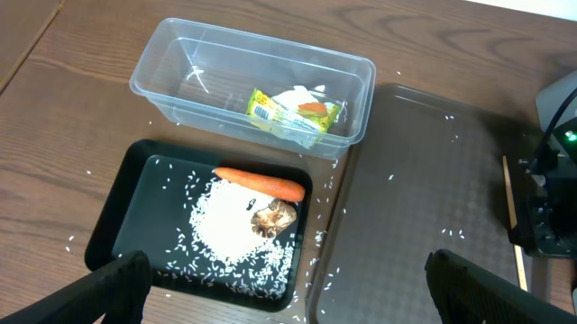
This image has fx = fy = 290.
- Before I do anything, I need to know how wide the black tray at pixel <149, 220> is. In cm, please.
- 27.7 cm
